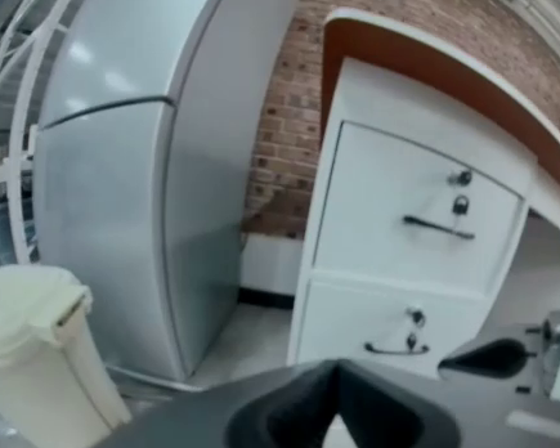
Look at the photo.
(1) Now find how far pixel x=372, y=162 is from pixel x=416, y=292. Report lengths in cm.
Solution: 18
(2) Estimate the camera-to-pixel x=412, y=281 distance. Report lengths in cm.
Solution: 21
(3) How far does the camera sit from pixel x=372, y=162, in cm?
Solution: 20
